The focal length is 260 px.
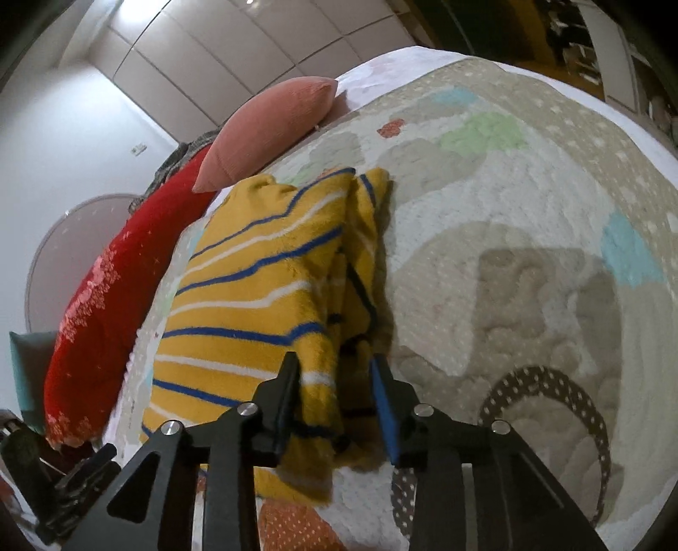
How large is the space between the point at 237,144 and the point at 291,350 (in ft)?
1.880

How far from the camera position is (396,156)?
0.248m

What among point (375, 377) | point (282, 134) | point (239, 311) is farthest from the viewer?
point (282, 134)

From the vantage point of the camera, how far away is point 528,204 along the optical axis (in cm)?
12.6

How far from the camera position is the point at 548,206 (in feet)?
0.379

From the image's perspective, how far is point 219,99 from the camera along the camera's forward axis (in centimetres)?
155.9

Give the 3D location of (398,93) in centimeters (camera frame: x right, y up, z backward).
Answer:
(11.6, 35.8, -36.2)

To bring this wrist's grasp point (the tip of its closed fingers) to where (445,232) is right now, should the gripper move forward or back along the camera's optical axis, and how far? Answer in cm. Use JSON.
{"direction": "forward", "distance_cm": 3.0}

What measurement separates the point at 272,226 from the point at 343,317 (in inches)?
3.11

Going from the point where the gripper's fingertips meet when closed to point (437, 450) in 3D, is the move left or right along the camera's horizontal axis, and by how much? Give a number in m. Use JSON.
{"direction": "right", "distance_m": 0.027}

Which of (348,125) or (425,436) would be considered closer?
(425,436)

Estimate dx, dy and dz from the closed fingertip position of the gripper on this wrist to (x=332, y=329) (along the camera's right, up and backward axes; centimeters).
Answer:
(-0.2, 1.7, -0.2)

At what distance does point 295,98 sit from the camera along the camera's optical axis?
421 mm

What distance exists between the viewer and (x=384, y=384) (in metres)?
0.091

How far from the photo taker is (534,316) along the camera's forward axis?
9.8cm

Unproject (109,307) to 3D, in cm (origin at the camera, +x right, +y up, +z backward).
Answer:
(-57.3, -4.3, -48.3)

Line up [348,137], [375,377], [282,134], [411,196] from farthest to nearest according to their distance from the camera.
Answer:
[282,134], [348,137], [411,196], [375,377]

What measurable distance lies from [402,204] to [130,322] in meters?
0.696

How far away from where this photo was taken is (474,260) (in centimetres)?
13.6

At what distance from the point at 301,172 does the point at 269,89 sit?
0.340 meters

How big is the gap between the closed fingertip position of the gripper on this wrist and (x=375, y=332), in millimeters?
37

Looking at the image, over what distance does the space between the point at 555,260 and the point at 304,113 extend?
526 mm

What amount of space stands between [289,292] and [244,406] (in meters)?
0.063

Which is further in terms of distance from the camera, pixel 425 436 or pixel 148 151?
pixel 148 151

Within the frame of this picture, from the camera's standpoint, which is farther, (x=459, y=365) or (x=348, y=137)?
(x=348, y=137)

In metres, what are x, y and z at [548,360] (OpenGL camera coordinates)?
(0.096, -0.031, -0.084)

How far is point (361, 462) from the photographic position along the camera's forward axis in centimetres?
11.3
